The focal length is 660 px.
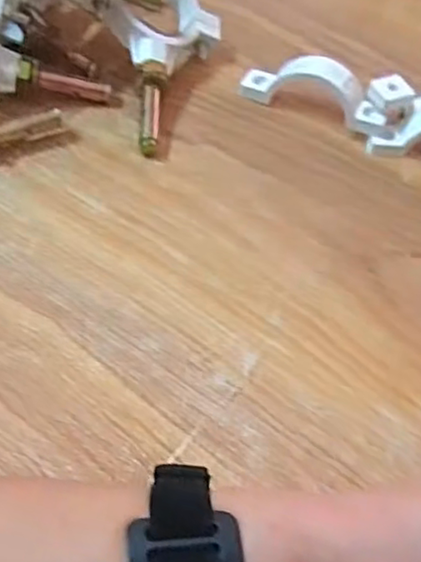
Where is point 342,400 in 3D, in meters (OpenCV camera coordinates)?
(0.061, 0.057, 0.313)

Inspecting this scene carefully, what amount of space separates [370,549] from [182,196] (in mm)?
228

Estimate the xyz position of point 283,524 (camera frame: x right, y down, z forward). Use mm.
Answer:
(23, 78, 207)

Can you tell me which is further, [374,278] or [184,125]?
[184,125]

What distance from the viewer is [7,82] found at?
39.3 centimetres

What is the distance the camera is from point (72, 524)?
202 mm

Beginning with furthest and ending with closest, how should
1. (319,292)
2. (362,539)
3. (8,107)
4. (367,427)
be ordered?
1. (8,107)
2. (319,292)
3. (367,427)
4. (362,539)

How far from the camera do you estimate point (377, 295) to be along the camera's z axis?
0.354 metres

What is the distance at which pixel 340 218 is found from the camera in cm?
38.6

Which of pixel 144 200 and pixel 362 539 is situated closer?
pixel 362 539

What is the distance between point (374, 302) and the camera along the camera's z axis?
0.351 m

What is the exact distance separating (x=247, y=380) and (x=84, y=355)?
0.078 meters

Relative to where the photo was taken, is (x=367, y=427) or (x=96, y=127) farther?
(x=96, y=127)

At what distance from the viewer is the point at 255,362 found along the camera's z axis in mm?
320

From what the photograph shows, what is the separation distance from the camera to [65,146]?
396mm

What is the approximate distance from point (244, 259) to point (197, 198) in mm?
49

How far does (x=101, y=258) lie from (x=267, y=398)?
11.3 centimetres

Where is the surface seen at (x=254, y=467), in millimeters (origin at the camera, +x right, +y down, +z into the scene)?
(19, 82, 287)

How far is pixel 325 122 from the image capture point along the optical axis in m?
0.438

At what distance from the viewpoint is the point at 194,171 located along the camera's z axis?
393mm

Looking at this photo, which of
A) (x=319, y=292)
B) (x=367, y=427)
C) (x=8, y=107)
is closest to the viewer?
(x=367, y=427)

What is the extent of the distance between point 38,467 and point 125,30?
0.277 m

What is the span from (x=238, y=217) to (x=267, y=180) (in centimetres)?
3.5
